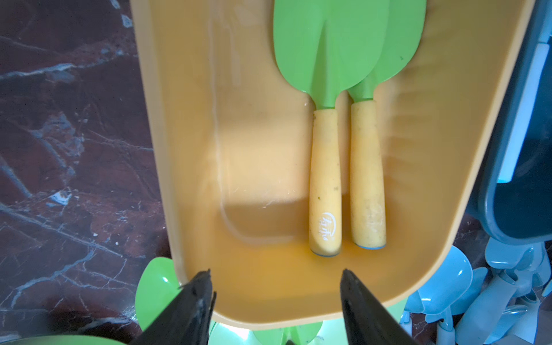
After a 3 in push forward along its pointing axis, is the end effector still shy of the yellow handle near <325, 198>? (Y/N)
N
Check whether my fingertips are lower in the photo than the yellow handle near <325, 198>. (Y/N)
Y
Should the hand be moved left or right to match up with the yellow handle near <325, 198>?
right
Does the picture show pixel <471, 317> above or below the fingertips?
below
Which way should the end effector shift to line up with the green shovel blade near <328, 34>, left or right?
right
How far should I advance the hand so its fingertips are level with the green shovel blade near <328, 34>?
3.2 in
